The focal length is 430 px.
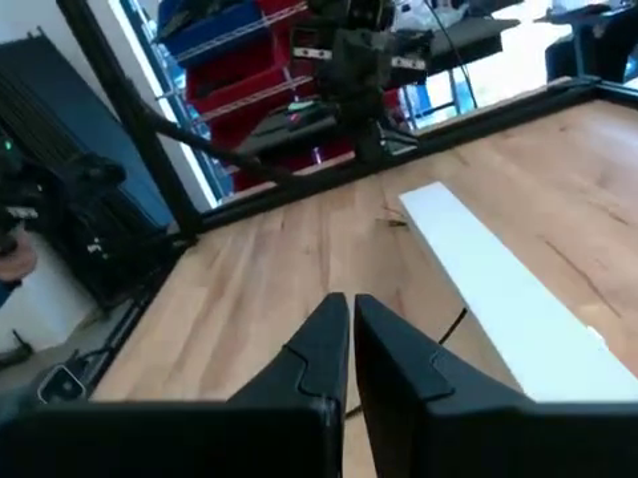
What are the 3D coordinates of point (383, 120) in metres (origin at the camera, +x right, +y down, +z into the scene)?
(0.105, -0.195, 0.709)

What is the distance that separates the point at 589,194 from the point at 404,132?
33.5 cm

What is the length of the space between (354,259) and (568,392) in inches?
11.89

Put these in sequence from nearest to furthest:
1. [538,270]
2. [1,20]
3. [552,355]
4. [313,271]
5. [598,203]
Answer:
[552,355], [538,270], [598,203], [313,271], [1,20]

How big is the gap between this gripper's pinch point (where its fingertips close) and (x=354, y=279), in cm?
35.6

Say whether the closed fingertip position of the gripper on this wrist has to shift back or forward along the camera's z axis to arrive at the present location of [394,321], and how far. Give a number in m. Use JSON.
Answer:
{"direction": "back", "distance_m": 0.022}

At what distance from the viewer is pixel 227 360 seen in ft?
1.364

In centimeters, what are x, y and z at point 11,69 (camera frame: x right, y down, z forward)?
(-165.7, -91.3, 227.2)

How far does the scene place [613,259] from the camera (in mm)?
353

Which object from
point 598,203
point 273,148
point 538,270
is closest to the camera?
point 538,270

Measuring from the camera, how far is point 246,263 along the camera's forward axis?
598 mm

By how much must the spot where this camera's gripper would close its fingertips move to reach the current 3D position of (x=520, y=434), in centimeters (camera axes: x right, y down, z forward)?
(0.8, -0.2, -7.3)

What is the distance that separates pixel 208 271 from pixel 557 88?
2.083ft

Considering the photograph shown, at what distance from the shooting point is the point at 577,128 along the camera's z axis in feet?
1.937

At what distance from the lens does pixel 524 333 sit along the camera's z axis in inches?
10.12

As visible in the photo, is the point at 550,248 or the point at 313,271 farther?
the point at 313,271

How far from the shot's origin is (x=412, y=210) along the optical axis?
1.495 ft

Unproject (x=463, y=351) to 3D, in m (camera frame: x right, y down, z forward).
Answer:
(0.108, 0.084, 0.324)

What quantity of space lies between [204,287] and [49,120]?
230.7 centimetres

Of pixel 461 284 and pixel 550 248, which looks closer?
pixel 461 284

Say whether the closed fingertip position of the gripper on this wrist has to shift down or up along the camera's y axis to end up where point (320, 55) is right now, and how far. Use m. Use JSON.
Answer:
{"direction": "up", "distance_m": 0.250}

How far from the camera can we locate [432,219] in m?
0.423

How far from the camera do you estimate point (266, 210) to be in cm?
76.8

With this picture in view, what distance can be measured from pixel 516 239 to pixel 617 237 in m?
0.082

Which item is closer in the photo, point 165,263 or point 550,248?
point 550,248

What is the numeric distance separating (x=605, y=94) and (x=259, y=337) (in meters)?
0.623

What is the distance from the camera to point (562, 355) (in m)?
0.235
